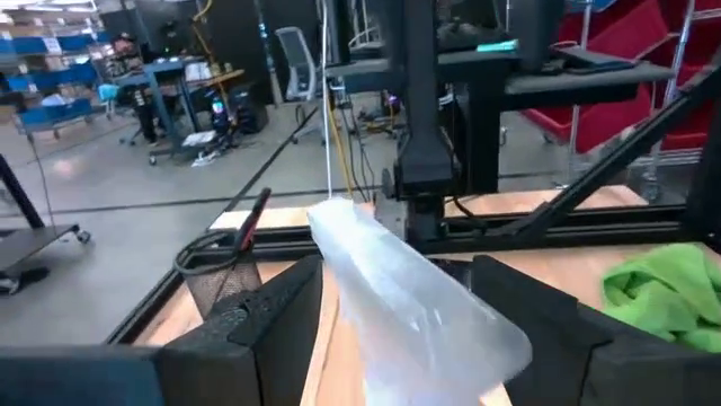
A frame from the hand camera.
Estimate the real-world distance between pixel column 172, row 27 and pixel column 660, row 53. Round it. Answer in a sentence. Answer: The actual distance between pixel column 172, row 27 and pixel column 660, row 53 is close to 3.9 m.
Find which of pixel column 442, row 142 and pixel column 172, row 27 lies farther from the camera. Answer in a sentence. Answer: Comparing how far pixel column 442, row 142 and pixel column 172, row 27 are from the camera, the farther is pixel column 172, row 27.
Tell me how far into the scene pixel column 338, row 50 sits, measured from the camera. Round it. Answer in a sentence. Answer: Pixel column 338, row 50 has a depth from the camera of 0.9 m.
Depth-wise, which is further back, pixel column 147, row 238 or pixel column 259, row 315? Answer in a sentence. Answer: Seen from the camera, of pixel column 147, row 238 and pixel column 259, row 315 the further one is pixel column 147, row 238.
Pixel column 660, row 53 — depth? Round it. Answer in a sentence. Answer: Pixel column 660, row 53 lies at roughly 1.7 m from the camera.
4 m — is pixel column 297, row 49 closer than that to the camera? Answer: Yes.
